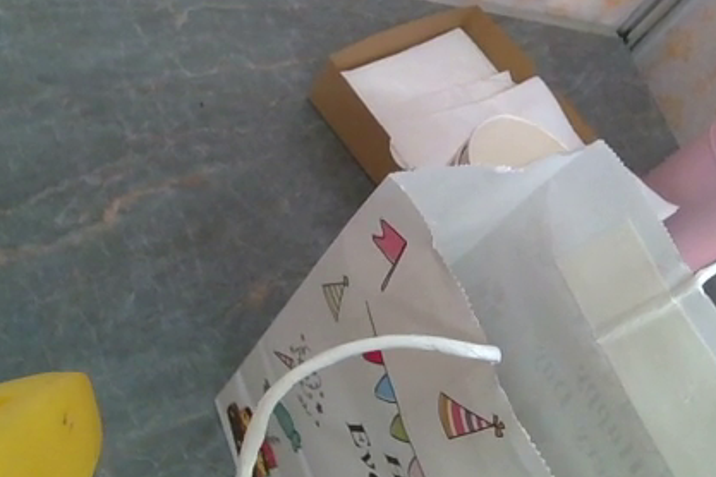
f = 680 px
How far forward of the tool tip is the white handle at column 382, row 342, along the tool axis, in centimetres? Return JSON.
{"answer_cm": 6.9}

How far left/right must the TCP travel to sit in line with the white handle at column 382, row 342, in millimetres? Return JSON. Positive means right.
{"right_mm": -11}

